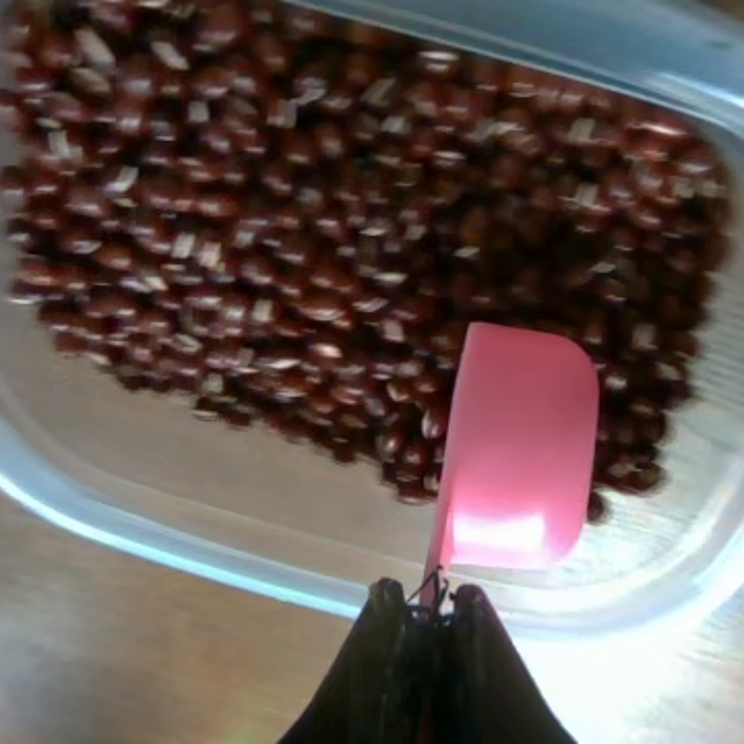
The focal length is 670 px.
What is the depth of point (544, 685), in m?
0.256
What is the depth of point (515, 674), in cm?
6.9
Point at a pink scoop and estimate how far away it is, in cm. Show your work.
Pixel: (517, 468)
Opposite edges: (501, 566), (538, 333)
Span in the image = √((538 − 501)² + (566 − 333)²) = 236 px
Real span ≈ 4.2 cm
Distance from the camera = focal length × real span / span in the image = 670 × 4.2 / 236 = 11.9 cm
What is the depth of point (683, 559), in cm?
21.5
